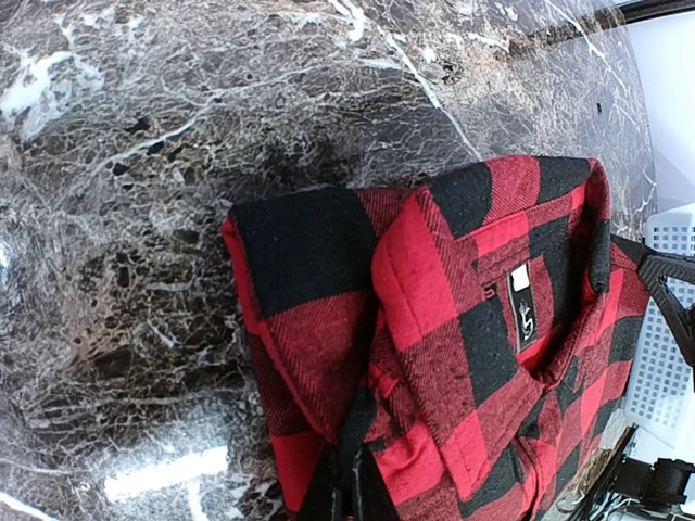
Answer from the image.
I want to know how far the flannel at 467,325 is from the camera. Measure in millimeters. around 102 millimeters
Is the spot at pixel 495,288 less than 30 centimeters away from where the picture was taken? yep
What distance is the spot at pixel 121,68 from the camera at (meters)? around 0.089 meters
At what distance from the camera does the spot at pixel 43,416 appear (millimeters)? around 82 millimeters
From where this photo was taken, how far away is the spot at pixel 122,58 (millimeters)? around 89 millimeters
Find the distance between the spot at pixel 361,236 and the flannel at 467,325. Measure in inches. around 1.6 inches
